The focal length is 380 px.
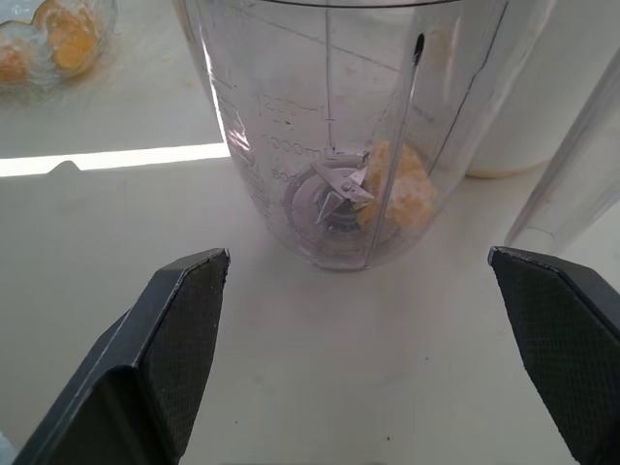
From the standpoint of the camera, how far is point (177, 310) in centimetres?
6.9

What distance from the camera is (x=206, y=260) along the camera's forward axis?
0.288ft

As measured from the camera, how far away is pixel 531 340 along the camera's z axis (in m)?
0.084

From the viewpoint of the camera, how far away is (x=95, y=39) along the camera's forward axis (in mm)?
356

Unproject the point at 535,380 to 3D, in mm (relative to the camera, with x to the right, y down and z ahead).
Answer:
(50, 32, 82)

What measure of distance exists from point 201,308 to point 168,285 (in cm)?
1.1

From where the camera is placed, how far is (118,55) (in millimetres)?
345

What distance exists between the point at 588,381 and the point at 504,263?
0.035m

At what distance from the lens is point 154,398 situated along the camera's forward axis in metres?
0.060

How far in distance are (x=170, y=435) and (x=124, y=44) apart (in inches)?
15.42

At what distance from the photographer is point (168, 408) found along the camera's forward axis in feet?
0.209

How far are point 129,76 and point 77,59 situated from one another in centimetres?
5.6

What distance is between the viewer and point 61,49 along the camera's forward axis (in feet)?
1.100

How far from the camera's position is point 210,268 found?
8.8 centimetres

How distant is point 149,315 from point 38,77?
0.363m

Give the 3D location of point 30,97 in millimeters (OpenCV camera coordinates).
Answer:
(-229, -114, 312)

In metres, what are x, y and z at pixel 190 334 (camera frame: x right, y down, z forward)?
(-0.022, 0.020, 0.074)
